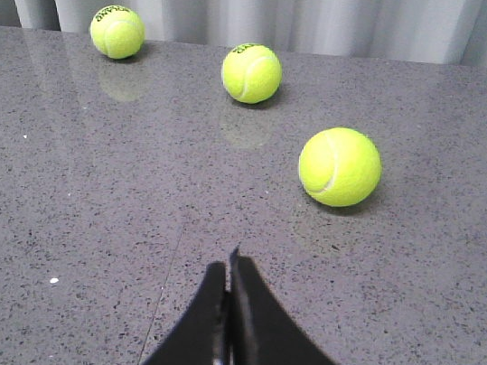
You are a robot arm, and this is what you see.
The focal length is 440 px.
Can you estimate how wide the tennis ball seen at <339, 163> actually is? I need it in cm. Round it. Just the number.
7
